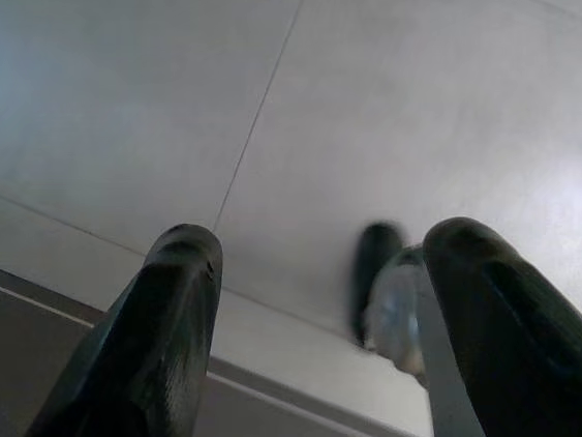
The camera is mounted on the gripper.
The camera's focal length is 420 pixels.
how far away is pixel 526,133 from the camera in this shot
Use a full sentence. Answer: Measured from the camera, pixel 526,133 is 590 millimetres away.
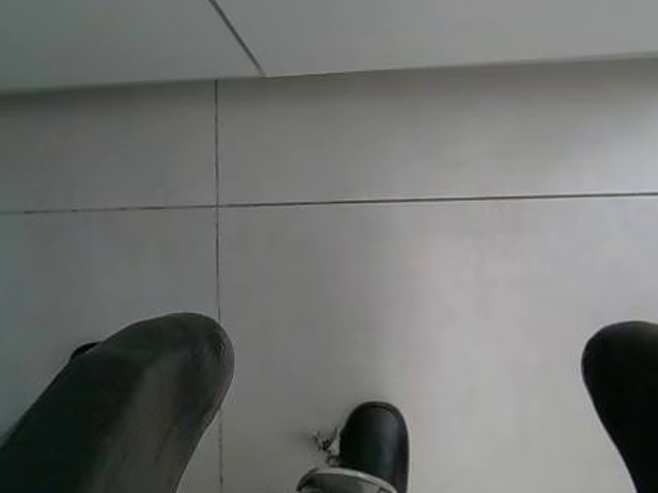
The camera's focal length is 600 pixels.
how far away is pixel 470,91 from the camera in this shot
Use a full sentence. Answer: Measured from the camera, pixel 470,91 is 623 millimetres away.
